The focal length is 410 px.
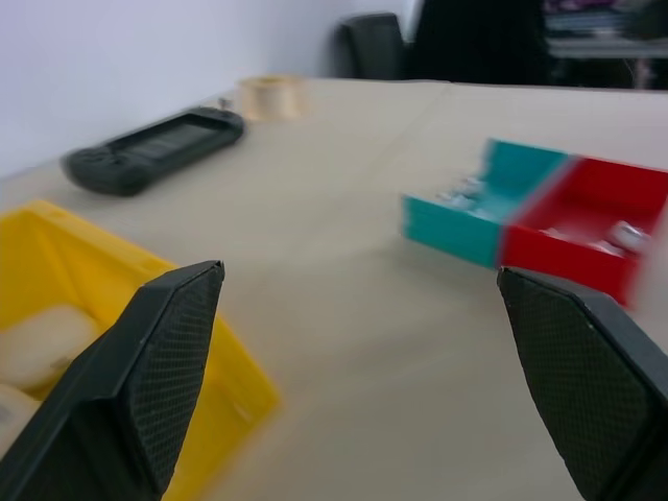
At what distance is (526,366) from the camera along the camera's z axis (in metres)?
0.086

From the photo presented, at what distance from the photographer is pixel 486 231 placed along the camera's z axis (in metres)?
0.293

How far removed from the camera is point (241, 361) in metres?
0.174

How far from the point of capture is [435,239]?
33.1 centimetres

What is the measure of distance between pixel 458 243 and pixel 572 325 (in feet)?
0.825

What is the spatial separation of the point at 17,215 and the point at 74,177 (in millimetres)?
268

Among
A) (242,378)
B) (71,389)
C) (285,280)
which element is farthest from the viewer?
(285,280)

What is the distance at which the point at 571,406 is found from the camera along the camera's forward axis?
71 millimetres

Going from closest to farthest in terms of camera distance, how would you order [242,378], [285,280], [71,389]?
[71,389] < [242,378] < [285,280]

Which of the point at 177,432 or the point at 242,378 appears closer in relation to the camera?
the point at 177,432

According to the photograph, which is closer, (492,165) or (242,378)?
(242,378)

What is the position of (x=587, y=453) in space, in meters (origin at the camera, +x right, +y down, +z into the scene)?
(0.042, 0.033, 0.067)

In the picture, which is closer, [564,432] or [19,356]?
[564,432]

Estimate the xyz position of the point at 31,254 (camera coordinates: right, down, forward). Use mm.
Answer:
(-195, 1, 263)

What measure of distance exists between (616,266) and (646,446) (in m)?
0.223

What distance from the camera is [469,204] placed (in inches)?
15.09

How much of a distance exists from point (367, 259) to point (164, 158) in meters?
0.302

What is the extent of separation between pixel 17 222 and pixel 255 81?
0.524m

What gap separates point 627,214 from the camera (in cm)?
34.9

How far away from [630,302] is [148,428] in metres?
0.316

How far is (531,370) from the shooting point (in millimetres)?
83

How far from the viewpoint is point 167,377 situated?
6.8 centimetres

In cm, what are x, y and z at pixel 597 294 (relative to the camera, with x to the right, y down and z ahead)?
(4.9, 0.8, 7.6)
